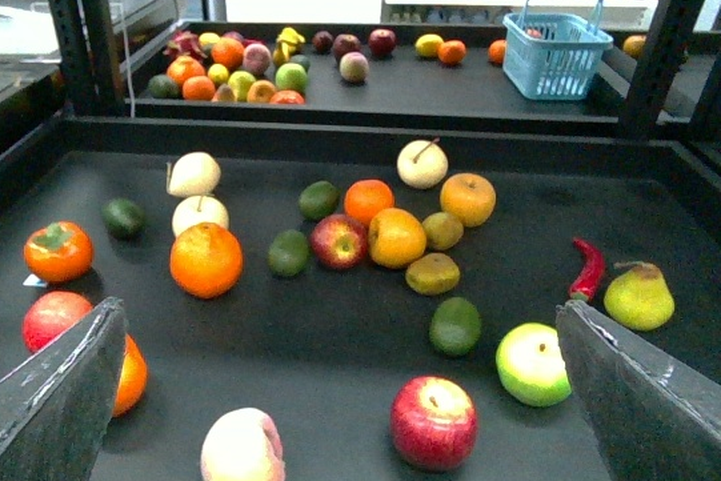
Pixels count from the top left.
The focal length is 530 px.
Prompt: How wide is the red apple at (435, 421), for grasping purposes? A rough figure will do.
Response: 3 inches.

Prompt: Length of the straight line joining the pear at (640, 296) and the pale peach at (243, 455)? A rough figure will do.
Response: 21 inches.

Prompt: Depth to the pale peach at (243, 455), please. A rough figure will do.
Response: 18 inches.

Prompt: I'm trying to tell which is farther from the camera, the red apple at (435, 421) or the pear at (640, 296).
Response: The pear.

